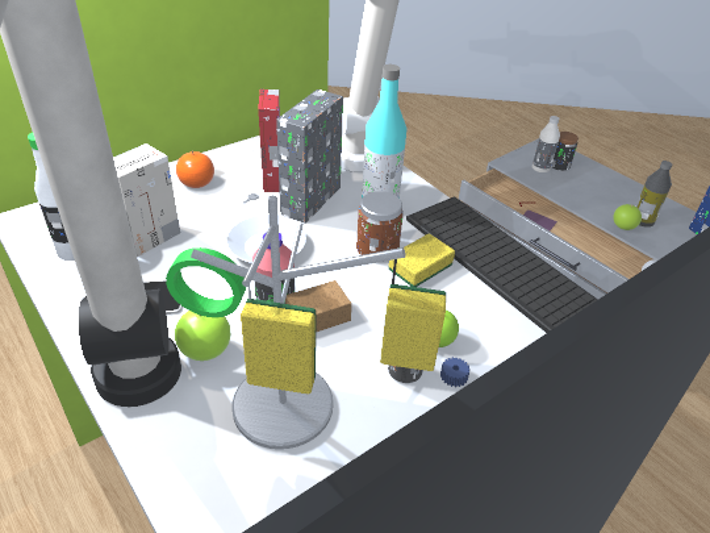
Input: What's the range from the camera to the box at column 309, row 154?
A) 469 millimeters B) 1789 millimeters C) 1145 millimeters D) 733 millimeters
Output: C
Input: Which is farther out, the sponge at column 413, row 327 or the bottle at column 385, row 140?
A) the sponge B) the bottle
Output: B
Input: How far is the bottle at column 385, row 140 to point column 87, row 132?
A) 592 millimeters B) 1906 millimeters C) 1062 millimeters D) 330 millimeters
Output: A
